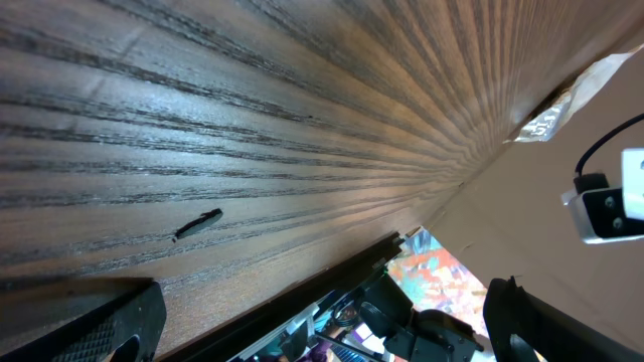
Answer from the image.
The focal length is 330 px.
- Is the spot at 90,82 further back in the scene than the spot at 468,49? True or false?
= False.
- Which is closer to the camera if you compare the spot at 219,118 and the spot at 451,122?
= spot at 219,118
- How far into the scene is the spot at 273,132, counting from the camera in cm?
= 7.6
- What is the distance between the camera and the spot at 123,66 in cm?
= 4.2
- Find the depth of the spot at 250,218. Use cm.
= 10.6
